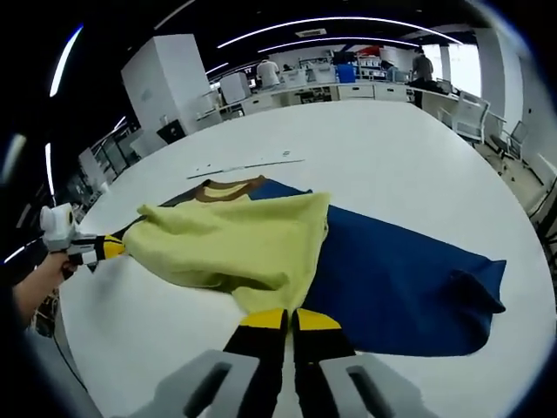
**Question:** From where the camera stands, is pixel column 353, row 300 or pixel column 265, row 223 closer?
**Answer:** pixel column 353, row 300

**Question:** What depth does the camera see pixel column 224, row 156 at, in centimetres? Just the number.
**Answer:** 43.3

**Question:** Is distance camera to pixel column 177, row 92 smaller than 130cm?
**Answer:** No

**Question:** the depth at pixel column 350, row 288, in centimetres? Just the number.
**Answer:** 14.1

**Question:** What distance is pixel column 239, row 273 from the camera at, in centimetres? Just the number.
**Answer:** 15.0

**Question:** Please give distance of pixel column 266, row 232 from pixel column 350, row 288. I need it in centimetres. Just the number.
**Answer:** 9.6

